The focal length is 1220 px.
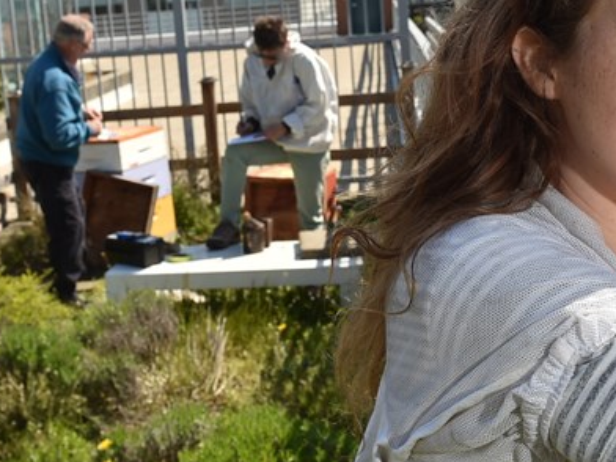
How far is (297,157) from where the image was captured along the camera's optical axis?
8697 mm

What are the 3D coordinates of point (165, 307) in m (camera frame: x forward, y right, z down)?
(6.33, -0.72, 0.39)

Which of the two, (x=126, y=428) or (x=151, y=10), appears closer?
(x=126, y=428)

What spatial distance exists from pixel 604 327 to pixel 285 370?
4.61m

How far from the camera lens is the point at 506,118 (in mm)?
1492

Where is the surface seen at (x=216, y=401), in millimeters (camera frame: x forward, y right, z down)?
(5464, -404, 756)

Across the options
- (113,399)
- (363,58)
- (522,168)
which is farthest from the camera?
(363,58)

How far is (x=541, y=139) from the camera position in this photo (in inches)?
58.2

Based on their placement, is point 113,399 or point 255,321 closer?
point 113,399

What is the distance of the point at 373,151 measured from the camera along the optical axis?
10.8m

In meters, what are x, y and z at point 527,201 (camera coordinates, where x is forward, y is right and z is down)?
(1.39, 0.25, -0.03)

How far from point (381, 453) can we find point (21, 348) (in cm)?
451

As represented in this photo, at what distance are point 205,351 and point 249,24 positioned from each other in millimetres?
6888

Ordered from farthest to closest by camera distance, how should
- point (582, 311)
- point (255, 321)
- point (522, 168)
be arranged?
1. point (255, 321)
2. point (522, 168)
3. point (582, 311)

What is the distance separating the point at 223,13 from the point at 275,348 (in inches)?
259

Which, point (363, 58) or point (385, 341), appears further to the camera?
point (363, 58)

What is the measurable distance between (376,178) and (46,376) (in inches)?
154

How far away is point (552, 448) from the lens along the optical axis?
1210 millimetres

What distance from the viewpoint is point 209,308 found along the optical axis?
691cm

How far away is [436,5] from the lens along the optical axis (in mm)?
2924

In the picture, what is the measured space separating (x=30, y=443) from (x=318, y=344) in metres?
1.68

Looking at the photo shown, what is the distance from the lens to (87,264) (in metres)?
9.46

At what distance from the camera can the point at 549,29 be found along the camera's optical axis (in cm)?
143
